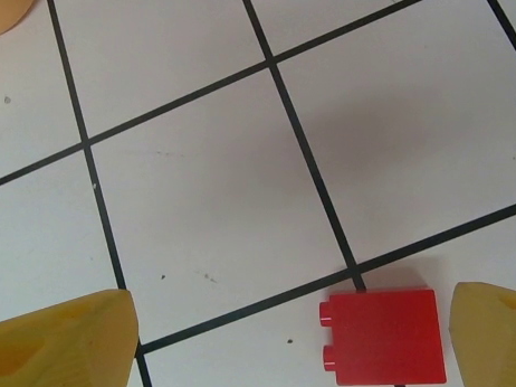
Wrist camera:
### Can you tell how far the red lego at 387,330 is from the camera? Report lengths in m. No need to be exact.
About 0.16 metres.

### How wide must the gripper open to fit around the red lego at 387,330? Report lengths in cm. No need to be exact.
roughly 4 centimetres

